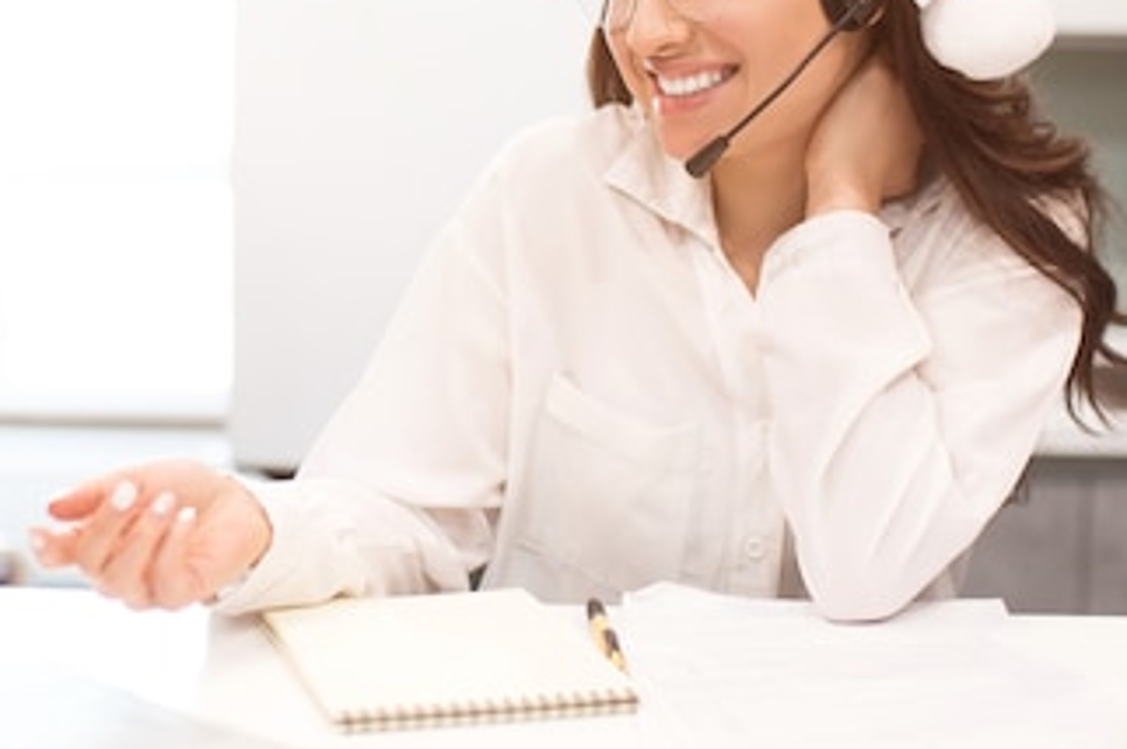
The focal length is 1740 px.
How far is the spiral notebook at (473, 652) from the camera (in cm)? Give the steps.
Edges: (292, 670), (615, 647)
True span ≈ 18.7 cm
Span in pixels = √((615 - 292)² + (670 - 647)²) = 324 px
Depth = focal length × true span / span in pixels = 1740 × 18.7 / 324 = 100.4 cm
